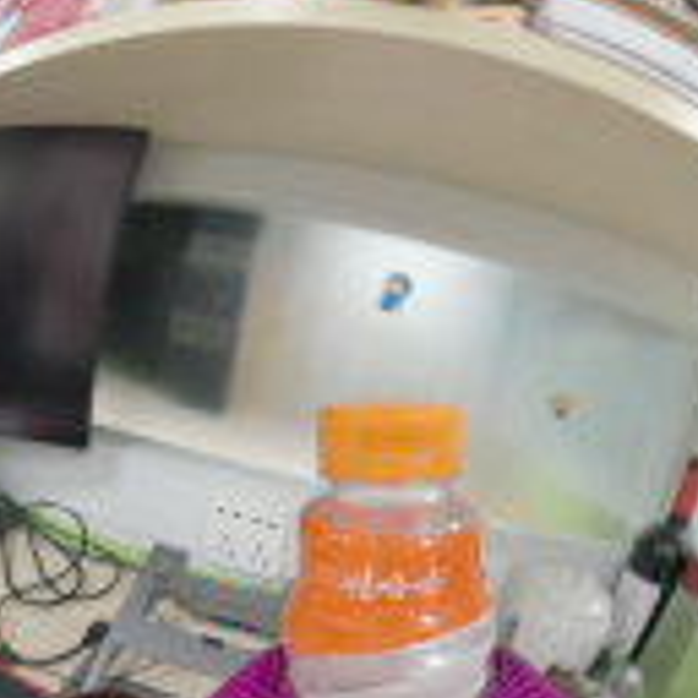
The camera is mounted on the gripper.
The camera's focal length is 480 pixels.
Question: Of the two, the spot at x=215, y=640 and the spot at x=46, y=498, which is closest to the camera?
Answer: the spot at x=215, y=640

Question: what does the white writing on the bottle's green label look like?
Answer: the label is actually orange, and the white writing on it looks like chinese characters.

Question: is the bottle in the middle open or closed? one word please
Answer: closed

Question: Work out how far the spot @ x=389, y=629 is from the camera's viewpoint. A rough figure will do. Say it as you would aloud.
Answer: eight centimetres

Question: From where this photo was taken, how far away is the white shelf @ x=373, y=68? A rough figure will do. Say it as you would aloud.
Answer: twenty-eight centimetres

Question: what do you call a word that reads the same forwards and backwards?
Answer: it's called a palindrome.

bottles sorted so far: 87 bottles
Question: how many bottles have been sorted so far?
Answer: 87 bottles have been sorted so far.

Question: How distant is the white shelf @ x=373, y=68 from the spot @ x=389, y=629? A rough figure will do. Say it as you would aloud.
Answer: thirty-two centimetres

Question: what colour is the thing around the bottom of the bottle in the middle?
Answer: it's purple.

